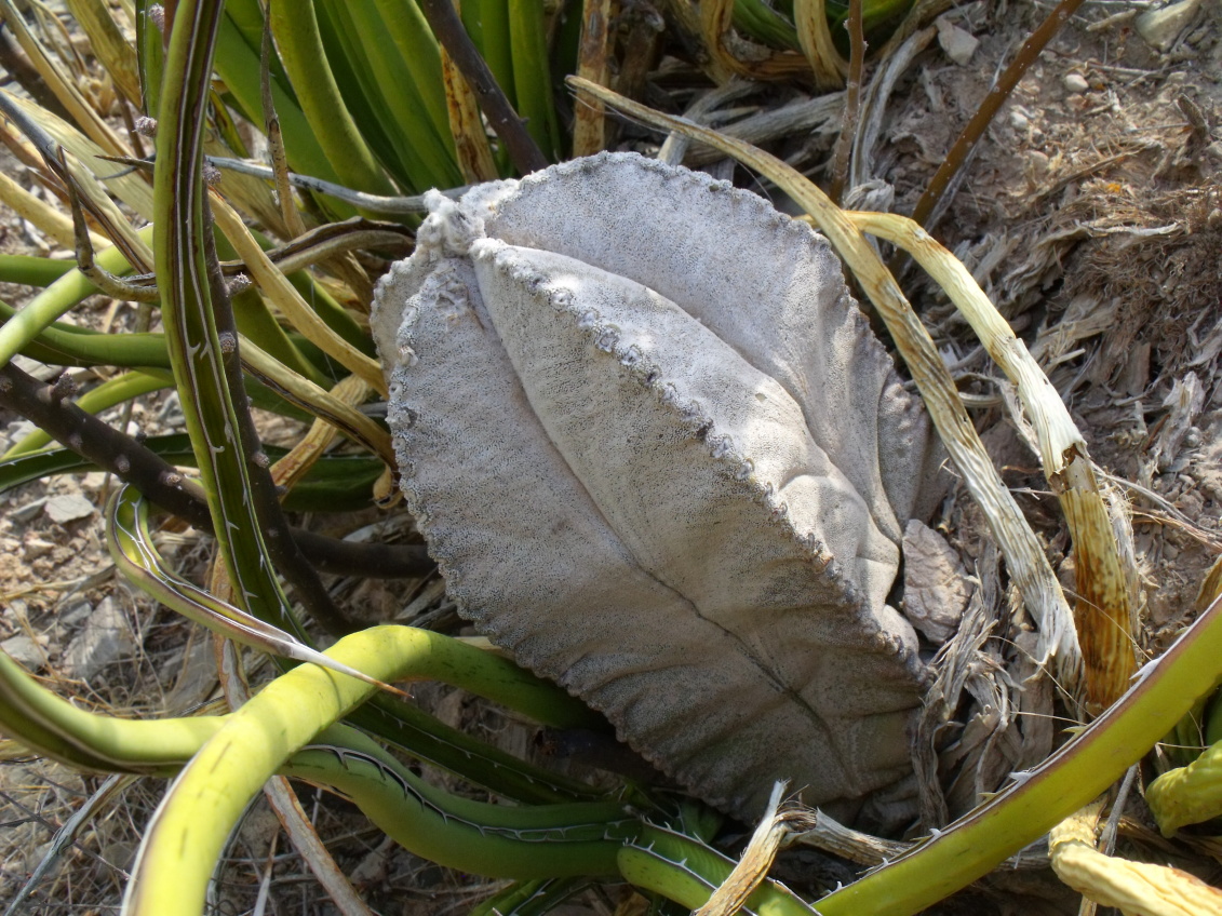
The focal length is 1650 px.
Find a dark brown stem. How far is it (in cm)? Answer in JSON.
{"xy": [262, 469], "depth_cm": 51.3}
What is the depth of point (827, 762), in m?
0.552
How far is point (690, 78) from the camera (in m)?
0.734
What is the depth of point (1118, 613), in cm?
49.6
